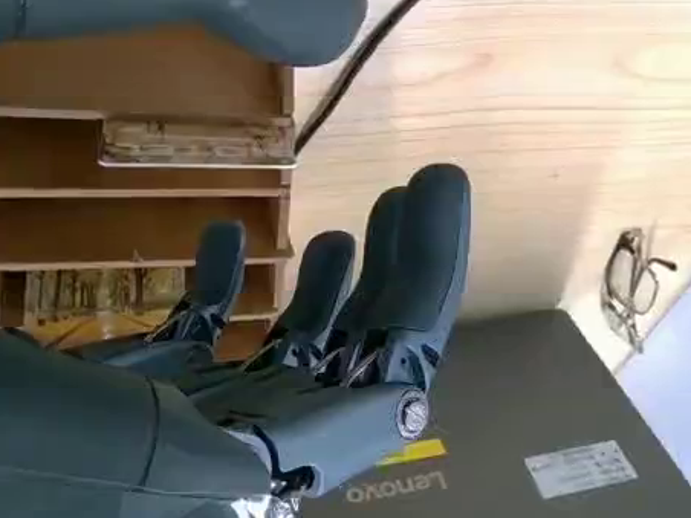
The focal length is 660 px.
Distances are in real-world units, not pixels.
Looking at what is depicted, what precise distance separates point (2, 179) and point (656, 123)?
34.9cm

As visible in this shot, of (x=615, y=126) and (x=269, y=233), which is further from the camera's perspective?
(x=615, y=126)

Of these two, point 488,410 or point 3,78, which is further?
point 488,410

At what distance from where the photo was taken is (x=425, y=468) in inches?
15.90

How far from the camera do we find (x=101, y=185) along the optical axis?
214 mm

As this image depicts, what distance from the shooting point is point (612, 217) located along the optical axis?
45.6 centimetres

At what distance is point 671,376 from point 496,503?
0.285 meters

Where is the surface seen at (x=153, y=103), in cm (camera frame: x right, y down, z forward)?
(-6.0, -4.9, 20.8)

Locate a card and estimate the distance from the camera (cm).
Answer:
(196, 145), 19.3 cm

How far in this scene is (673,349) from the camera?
1.889ft

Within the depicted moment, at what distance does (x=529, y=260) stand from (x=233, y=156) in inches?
12.92

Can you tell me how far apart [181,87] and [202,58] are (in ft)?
0.054

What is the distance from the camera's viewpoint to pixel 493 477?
1.310 feet

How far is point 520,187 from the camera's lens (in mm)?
409

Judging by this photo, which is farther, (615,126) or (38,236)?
(615,126)

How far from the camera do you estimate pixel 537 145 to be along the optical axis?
38.2 centimetres

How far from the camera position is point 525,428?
42.9cm

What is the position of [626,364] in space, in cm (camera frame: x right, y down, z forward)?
(27.0, 10.1, 63.0)
